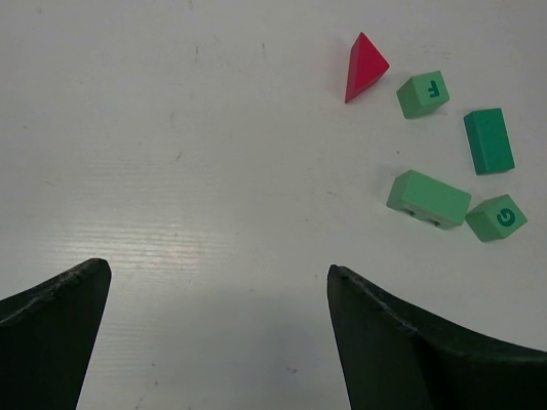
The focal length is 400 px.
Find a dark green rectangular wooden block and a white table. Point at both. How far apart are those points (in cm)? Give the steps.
Dark green rectangular wooden block: pixel (489, 141), depth ~ 37.0 cm
White table: pixel (161, 130), depth ~ 36.5 cm
Gap across the image ~ 30.2 cm
Depth gap = 37.0 - 36.5 = 0.5 cm
Distance = sqrt(gap across the image**2 + depth gap**2) = sqrt(30.2**2 + 0.5**2) = 30.2 cm
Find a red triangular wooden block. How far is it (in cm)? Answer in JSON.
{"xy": [364, 66], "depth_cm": 35.7}
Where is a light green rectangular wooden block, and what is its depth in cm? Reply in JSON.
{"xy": [427, 198], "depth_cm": 34.2}
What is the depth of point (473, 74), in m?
0.395
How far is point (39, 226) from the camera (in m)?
0.346
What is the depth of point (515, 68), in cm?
40.0
